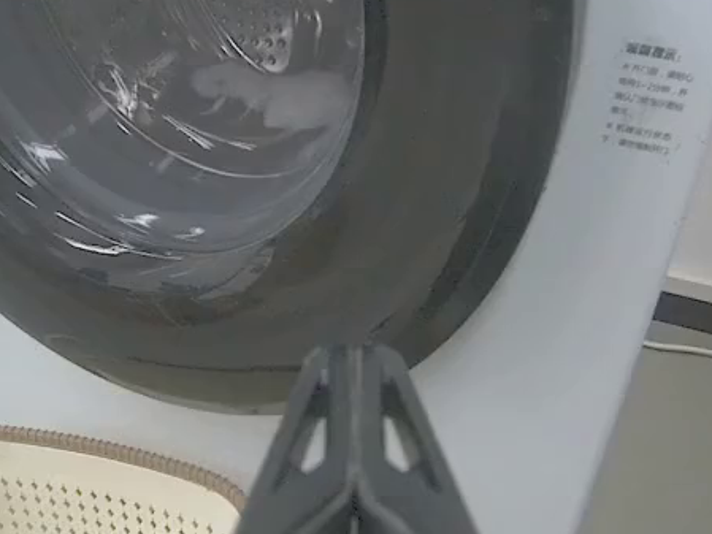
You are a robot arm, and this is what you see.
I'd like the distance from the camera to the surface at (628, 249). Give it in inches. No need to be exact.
15 inches
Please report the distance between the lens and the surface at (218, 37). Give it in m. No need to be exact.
0.46 metres
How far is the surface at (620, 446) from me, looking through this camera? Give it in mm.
821 millimetres
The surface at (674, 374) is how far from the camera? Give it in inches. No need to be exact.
36 inches
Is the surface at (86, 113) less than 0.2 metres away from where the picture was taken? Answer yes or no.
no
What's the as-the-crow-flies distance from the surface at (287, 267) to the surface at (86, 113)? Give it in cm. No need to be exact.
20 centimetres
